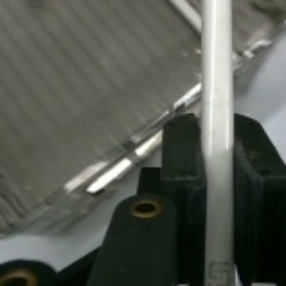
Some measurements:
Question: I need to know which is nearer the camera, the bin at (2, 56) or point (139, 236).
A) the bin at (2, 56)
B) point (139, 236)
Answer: B

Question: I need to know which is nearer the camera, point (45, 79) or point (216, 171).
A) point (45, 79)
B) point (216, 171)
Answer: B

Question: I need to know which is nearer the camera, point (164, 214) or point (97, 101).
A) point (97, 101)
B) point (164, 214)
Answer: B

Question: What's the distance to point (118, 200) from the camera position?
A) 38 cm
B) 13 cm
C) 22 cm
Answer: C

